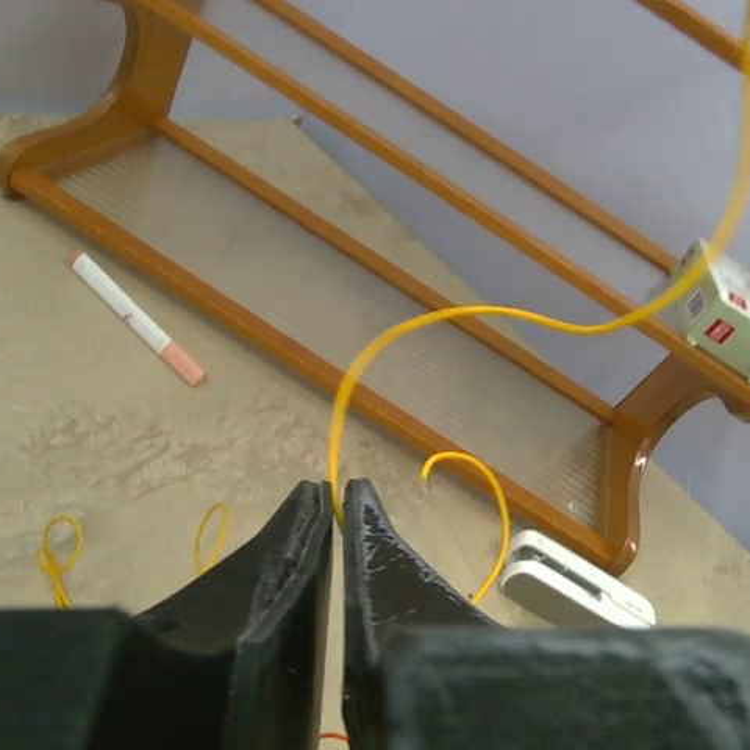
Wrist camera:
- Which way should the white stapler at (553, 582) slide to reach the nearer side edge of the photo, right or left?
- Right
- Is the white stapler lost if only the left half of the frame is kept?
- Yes
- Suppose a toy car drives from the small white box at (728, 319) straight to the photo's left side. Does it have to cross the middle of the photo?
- Yes
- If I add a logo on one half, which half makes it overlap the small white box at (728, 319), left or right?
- Right
